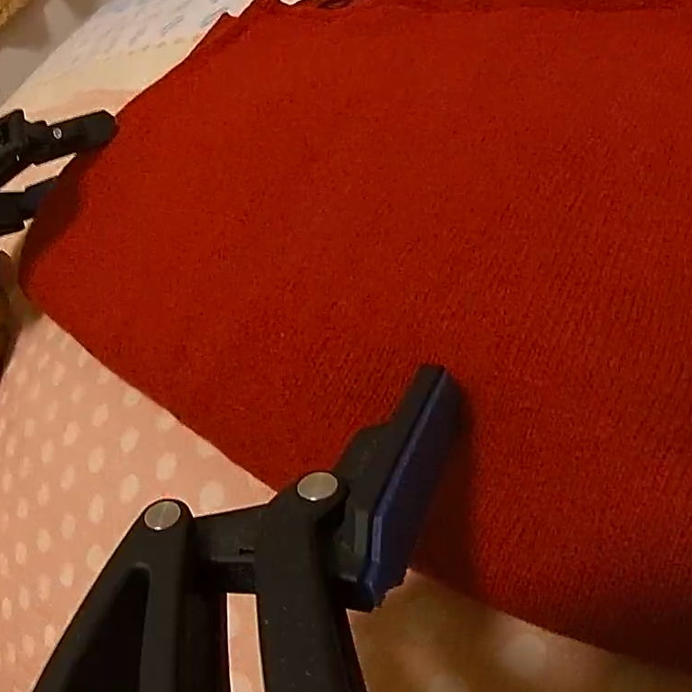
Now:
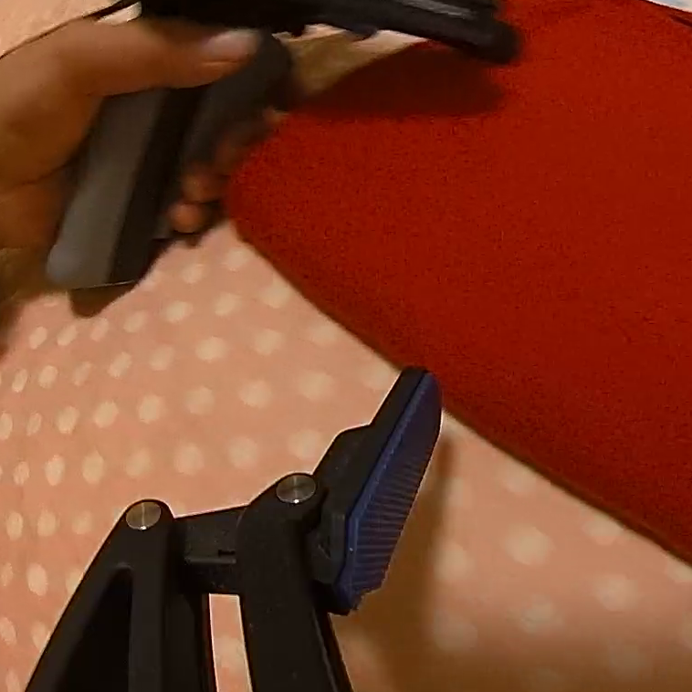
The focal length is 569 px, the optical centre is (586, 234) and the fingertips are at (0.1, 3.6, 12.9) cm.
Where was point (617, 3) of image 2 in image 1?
[271, 15]
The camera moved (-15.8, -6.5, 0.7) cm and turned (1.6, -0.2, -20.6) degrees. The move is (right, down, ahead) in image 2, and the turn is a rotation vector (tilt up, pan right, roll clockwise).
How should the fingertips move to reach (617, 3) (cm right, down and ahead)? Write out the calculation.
In image 1: (271, 15)
Lens distortion: too large to triangulate
Depth ≈ 28.9 cm
Right of the camera ≈ 1.7 cm
Down from the camera ≈ -12.5 cm
Offset = (right, down, depth) − fingertips = (1.7, -12.5, 28.9) − (0.1, 3.6, 12.9) = (1.6, -16.1, 16.0) cm
Between the fingers? no
